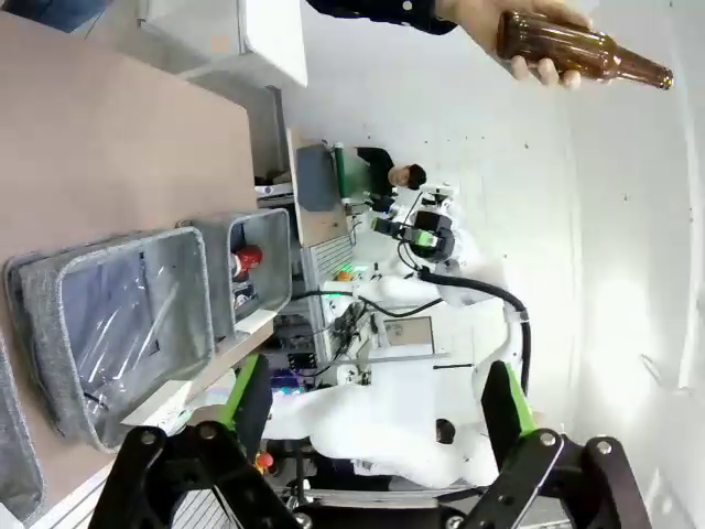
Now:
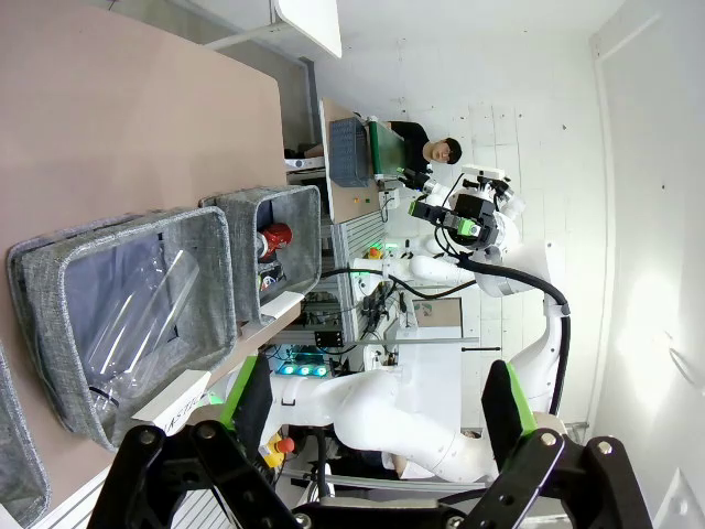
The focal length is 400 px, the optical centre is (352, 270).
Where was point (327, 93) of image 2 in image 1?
[294, 120]
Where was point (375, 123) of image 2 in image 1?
[341, 150]
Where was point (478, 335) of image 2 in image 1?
[450, 352]
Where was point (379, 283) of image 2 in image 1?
[350, 305]
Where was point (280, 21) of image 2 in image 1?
[248, 51]
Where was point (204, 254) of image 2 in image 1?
[182, 271]
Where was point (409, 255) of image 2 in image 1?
[378, 276]
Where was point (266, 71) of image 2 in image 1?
[235, 100]
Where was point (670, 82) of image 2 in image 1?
[629, 95]
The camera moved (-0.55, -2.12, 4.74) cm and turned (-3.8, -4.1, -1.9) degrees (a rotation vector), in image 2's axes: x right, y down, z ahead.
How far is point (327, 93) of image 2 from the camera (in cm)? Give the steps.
Match in image 1: (294, 120)
Lens distortion: too large to triangulate
Depth by eye ≈ 324.6 cm
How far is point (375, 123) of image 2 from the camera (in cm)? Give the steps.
Match in image 1: (341, 150)
Lens distortion: small
Without the rotation = (341, 150) rotated by (3.8, 4.1, 1.9) degrees = (374, 120)
Disparity in y = 120 - 123 = -3 px, too small to triangulate
Depth by eye ≈ 182.2 cm
